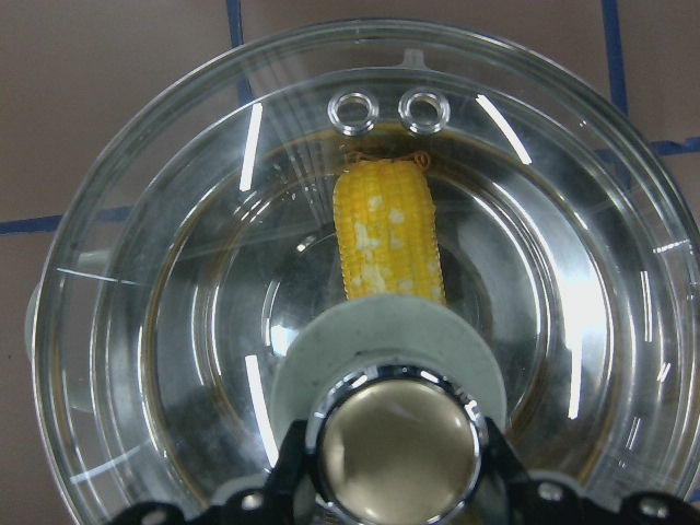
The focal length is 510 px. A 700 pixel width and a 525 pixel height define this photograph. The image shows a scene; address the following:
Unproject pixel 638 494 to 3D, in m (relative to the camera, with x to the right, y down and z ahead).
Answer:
(0.061, 0.049, 0.107)

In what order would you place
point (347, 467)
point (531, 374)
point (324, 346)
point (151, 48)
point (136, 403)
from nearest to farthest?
point (347, 467), point (324, 346), point (136, 403), point (531, 374), point (151, 48)

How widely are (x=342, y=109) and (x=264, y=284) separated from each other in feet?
0.381

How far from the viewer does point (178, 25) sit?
1.069 feet

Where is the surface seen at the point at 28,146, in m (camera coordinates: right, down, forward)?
(-0.212, -0.076, 0.331)

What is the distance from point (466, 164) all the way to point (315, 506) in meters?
0.160

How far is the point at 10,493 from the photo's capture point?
351 mm

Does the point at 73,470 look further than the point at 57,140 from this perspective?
No

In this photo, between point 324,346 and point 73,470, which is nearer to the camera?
point 324,346

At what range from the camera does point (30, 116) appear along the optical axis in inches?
13.00

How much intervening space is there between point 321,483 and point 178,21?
0.305 meters

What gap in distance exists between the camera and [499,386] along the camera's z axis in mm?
159

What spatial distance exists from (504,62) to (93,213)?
0.164 metres

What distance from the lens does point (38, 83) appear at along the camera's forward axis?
0.329 metres

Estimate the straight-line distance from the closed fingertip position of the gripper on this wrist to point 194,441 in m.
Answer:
0.114

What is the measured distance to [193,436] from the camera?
233mm

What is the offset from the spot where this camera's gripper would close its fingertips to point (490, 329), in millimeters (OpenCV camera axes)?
(66, -20, 127)

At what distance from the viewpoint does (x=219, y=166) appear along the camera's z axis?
0.216m

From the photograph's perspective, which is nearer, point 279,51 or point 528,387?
point 279,51

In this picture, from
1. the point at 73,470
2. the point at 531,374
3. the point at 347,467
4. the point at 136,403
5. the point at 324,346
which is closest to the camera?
the point at 347,467

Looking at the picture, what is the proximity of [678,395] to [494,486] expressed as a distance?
11.7 centimetres

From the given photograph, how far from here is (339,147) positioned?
9.21 inches

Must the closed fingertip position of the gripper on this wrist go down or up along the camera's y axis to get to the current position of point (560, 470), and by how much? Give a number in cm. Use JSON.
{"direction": "down", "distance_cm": 3.9}

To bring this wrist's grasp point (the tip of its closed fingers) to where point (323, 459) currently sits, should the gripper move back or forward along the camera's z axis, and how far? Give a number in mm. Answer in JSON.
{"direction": "back", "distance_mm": 28}

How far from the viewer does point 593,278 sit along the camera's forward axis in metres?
0.227

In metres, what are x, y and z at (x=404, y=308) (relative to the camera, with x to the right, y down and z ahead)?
(0.016, 0.014, 0.157)

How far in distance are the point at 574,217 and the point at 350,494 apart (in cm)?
15.2
